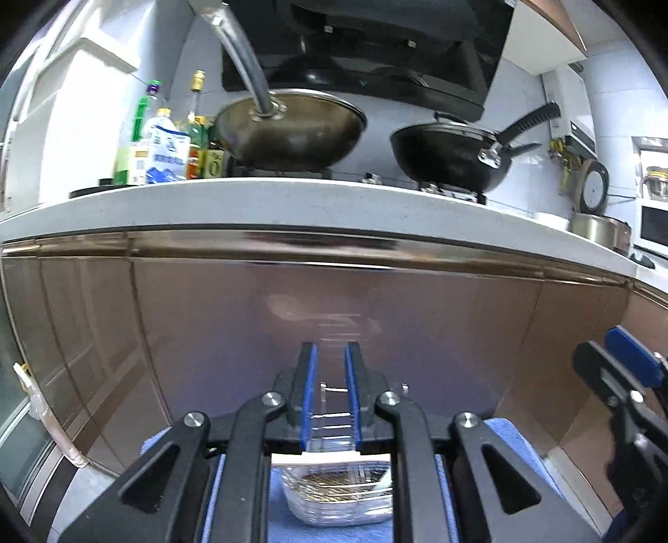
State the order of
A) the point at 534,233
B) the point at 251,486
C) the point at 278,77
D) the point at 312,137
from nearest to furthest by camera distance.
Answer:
the point at 251,486
the point at 534,233
the point at 312,137
the point at 278,77

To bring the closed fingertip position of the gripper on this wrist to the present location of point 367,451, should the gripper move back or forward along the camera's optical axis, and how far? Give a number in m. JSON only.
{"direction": "back", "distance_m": 0.064}

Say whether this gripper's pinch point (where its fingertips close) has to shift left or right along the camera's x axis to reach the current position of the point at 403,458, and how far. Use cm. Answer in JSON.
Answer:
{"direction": "right", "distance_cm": 1.9}

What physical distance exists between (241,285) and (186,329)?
9.3cm

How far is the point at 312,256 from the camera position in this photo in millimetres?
248

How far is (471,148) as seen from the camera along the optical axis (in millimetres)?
403

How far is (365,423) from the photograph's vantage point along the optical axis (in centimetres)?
7.1

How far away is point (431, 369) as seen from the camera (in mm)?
305

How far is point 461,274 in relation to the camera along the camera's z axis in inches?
10.56

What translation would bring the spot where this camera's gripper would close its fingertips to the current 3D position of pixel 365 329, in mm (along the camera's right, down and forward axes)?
(38, 18, 147)

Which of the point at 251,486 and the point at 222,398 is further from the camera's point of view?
the point at 222,398

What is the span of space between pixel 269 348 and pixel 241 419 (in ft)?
0.705

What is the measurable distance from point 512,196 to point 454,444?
1.097 meters

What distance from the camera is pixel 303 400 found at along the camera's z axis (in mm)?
79

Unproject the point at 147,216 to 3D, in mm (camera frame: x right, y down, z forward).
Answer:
(-192, -68, 212)

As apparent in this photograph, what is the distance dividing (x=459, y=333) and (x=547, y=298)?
0.601ft

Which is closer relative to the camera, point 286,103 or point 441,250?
point 441,250

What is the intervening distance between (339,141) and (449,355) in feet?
1.356

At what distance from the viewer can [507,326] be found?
0.301m

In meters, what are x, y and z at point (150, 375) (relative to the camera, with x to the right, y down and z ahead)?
(-0.252, 0.132, 0.277)

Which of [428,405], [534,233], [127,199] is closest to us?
[127,199]

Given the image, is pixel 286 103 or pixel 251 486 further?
pixel 286 103

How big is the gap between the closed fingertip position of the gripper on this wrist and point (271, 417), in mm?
62

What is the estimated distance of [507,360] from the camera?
32.3 cm

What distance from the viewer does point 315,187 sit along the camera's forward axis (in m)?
0.221

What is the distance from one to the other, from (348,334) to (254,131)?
0.369 m

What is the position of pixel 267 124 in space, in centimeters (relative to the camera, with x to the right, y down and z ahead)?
(-10.5, -26.1, 36.2)
